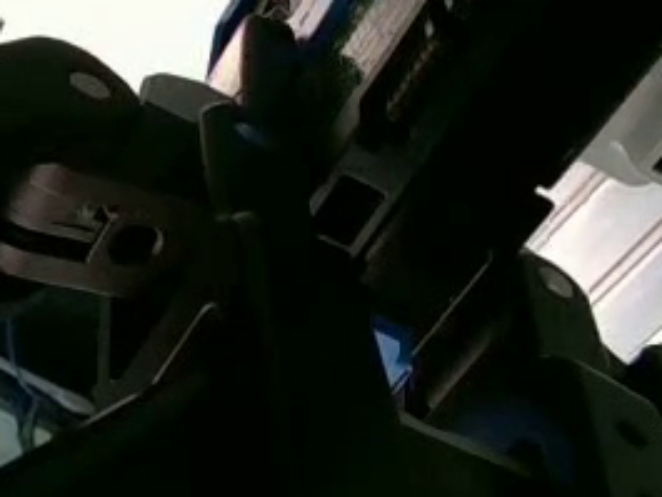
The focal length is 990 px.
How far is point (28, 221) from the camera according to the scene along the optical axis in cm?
10.6

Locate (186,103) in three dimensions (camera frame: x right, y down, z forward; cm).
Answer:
(-1.9, -1.9, 12.6)

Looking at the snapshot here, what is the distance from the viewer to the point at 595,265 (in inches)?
17.20

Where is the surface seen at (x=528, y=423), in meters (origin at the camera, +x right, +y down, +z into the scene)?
(0.021, 0.018, 0.107)

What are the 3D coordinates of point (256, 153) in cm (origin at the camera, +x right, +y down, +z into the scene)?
(-0.9, -1.1, 11.7)

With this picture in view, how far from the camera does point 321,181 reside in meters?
0.124

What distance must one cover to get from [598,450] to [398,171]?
0.043 m

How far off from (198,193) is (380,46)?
0.030m

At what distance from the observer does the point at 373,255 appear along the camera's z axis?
0.127m

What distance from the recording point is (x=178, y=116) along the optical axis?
122mm

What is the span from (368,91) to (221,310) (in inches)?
1.57

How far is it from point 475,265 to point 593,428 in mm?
36

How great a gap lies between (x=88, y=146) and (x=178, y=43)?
0.286 m

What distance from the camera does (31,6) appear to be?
376mm

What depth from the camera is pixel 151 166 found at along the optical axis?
11.6cm

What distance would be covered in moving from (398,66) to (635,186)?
1.047ft

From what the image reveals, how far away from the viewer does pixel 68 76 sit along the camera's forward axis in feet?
0.366

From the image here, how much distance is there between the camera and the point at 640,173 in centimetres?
38.2
